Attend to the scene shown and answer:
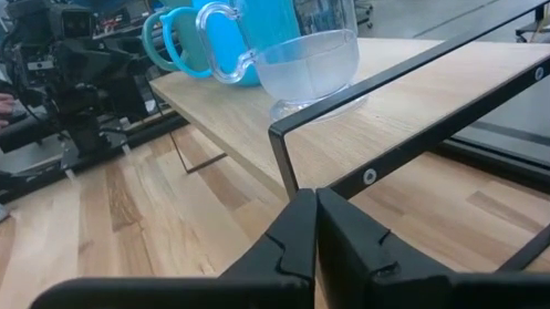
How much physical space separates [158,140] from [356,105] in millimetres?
574

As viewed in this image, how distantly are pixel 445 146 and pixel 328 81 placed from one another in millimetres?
254

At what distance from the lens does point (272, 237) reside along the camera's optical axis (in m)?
0.074

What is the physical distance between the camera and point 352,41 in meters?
0.215

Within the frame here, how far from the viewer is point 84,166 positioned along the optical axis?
674 millimetres

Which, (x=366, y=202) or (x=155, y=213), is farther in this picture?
(x=155, y=213)

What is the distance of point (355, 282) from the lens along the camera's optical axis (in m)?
0.070

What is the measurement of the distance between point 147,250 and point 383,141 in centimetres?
32.4

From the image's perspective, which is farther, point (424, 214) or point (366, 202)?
point (366, 202)

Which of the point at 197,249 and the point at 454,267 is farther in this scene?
the point at 197,249

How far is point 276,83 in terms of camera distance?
22.1cm

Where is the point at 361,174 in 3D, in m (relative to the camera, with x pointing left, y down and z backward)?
(-0.039, 0.009, -0.163)

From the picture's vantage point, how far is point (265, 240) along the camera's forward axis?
0.073 m

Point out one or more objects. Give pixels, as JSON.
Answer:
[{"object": "clear cup", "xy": [310, 43]}]

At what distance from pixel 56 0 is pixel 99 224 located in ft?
1.252

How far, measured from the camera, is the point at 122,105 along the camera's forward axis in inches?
34.91

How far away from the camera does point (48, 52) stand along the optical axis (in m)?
0.508

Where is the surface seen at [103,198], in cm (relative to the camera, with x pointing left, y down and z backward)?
(26.2, 6.7, -55.4)
